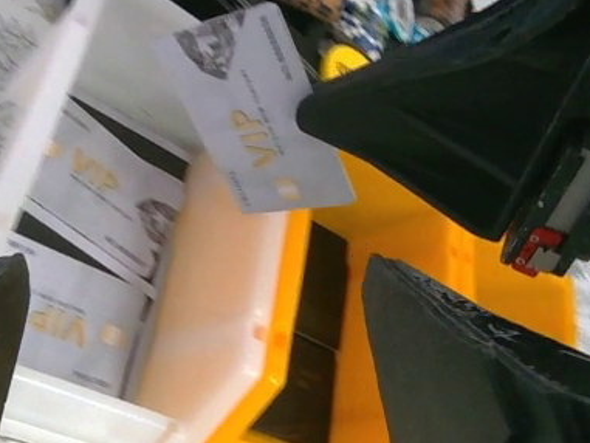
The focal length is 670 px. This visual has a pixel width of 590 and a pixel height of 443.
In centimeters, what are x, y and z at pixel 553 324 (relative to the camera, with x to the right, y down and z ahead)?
(15.5, 6.2, 43.1)

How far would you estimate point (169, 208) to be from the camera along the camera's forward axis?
34.1 centimetres

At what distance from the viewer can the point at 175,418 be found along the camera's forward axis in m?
0.274

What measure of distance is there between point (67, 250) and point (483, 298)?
0.891 feet

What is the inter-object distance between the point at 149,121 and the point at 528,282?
0.251m

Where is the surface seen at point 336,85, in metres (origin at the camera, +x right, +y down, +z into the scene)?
(0.013, -0.046, 0.226)

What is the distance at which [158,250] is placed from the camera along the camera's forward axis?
12.96 inches

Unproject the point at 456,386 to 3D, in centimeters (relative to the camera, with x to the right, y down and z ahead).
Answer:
(2.2, 2.3, 10.0)

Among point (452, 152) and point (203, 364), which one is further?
point (203, 364)

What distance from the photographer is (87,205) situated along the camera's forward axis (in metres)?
0.307

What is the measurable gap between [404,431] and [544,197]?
94 mm

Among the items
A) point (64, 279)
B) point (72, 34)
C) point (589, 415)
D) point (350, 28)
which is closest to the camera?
point (589, 415)

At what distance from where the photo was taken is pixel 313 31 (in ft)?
1.272

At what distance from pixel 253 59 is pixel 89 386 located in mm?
158

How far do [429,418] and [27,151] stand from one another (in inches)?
6.51

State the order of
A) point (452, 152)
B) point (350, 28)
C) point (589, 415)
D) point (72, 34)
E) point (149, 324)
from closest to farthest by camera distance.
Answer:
point (589, 415), point (452, 152), point (72, 34), point (149, 324), point (350, 28)

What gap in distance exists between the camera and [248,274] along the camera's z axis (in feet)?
0.926

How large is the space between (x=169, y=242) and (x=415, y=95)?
166mm

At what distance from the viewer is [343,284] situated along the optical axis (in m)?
0.412

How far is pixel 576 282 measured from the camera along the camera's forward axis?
63.8cm

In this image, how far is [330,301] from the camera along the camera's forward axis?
0.401 m

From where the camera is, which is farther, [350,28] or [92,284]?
[350,28]

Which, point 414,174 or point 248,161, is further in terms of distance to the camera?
point 248,161
